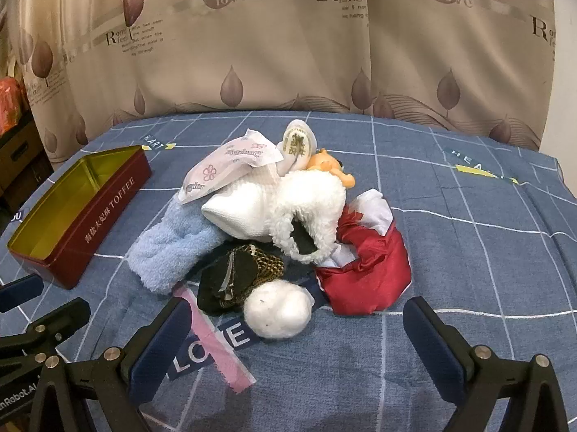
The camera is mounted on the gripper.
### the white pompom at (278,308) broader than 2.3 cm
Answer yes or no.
Yes

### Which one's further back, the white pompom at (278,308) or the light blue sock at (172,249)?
the light blue sock

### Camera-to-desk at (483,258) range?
Depth: 20.8 cm.

